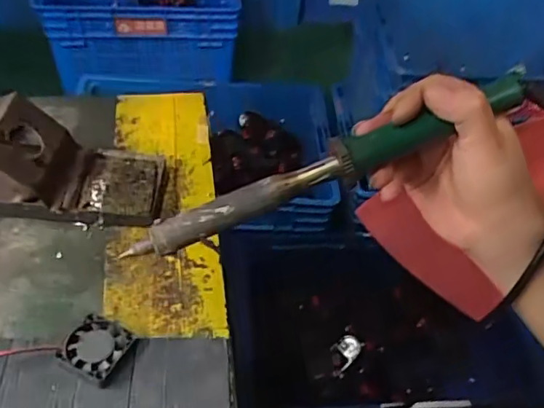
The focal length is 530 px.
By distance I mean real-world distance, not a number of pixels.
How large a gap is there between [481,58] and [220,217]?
3.709 feet

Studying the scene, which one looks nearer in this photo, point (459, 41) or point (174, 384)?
point (174, 384)

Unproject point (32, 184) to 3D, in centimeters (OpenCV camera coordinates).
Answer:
(-18.2, -1.5, 40.5)

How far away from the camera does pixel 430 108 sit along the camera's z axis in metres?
0.324

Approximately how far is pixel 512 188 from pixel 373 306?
0.829 metres

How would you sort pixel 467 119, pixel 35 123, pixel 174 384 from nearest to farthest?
pixel 467 119 → pixel 174 384 → pixel 35 123

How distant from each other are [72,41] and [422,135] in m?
1.295

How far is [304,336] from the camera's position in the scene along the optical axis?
1.077 meters

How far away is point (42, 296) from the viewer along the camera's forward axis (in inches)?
15.55

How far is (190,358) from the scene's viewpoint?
0.369 metres

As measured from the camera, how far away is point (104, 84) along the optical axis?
1182 millimetres

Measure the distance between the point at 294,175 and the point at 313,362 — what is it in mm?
837

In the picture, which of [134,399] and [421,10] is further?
[421,10]

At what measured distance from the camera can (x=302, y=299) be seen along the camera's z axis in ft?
3.551

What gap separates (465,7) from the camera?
1.203 m

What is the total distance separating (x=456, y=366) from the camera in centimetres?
106.3

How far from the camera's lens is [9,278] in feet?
1.322

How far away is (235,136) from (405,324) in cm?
56.5

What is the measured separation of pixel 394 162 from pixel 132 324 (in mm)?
214

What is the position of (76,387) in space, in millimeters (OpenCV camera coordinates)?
(-124, 117, 340)

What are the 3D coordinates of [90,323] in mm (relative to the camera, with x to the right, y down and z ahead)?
(-125, 83, 370)

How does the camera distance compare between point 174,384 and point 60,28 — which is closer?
point 174,384

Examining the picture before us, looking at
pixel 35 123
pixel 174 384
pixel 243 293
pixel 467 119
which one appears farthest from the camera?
pixel 243 293
